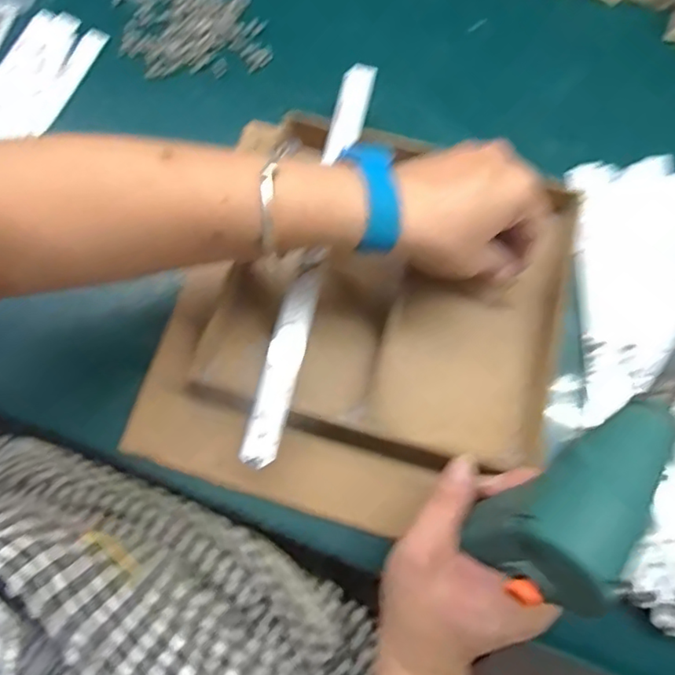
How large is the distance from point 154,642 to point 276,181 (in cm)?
20.7

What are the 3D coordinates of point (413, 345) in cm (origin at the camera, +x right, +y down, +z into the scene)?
(5.3, 0.4, 40.7)

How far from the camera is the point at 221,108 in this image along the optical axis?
0.444m

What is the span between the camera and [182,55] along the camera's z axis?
448 millimetres

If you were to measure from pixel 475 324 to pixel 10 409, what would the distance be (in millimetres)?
326

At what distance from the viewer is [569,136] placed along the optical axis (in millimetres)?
440

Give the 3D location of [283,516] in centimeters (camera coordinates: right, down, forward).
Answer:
(-3.5, 11.2, 37.9)

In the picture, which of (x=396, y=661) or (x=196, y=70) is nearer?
(x=396, y=661)

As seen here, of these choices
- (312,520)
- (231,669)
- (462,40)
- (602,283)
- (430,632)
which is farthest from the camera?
(462,40)

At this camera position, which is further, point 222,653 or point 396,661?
point 396,661

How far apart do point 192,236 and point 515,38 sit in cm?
35.1

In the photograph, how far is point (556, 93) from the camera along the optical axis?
1.462ft

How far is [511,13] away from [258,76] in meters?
0.227

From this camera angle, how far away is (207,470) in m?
0.378

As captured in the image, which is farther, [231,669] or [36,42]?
[36,42]

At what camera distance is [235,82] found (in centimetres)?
44.8

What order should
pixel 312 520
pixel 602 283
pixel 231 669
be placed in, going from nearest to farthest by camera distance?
pixel 231 669 → pixel 312 520 → pixel 602 283

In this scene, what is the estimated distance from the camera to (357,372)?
15.57 inches

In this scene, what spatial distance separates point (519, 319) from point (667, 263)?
116 mm

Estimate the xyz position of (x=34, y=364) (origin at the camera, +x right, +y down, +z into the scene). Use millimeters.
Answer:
(-211, 17, 397)

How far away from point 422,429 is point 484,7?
0.361m

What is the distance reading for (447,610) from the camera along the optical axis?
299mm

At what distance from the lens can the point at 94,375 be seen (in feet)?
1.364
